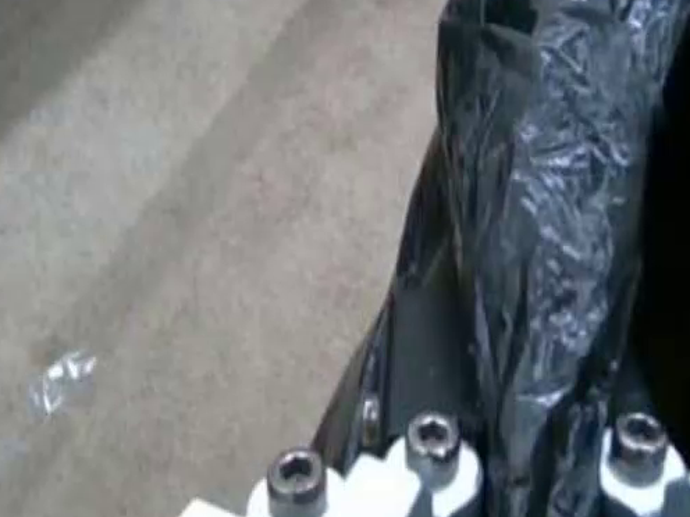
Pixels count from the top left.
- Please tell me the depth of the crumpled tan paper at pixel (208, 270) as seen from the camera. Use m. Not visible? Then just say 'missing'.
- missing
- nearer the camera? the crinkled black bag at pixel (543, 193) or the surface at (109, 195)
Not visible? Then just say 'missing'.
- Between the crinkled black bag at pixel (543, 193) and the surface at (109, 195), the one more in the foreground is the crinkled black bag at pixel (543, 193).
